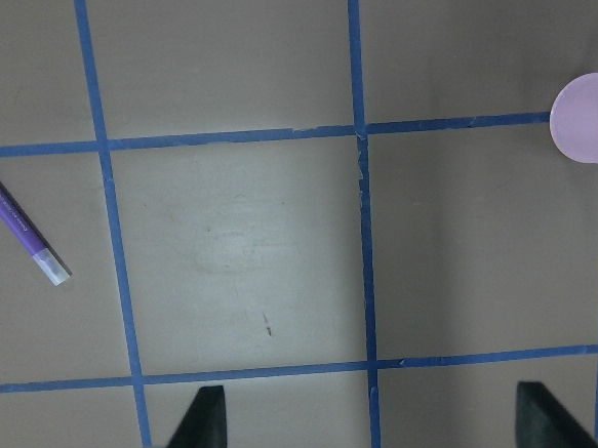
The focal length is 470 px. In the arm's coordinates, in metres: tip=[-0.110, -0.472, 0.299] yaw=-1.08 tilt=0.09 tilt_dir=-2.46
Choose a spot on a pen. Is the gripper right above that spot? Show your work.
Pen: at (12, 216)
Spot straight below the gripper: (338, 221)
Error right in the image ≈ -0.308 m
Error up in the image ≈ 0.009 m
Image right, in the arm's axes = (cos(yaw), sin(yaw)) = (cos(-1.08), sin(-1.08)) = (0.471, -0.882)
Image up, in the arm's axes = (-sin(yaw), cos(yaw)) = (0.882, 0.471)
Move = error right × image right + error up × image up = -0.308 × (0.471, -0.882) + 0.009 × (0.882, 0.471) = (-0.137, 0.276) m
Goal = tip + move = (-0.110, -0.472) + (-0.137, 0.276) = (-0.247, -0.196) m
Length of the move = √((-0.137)² + 0.276²) = 0.308 m
Lined up (within 0.02 m)? 0.308 ≥ 0.02, so no
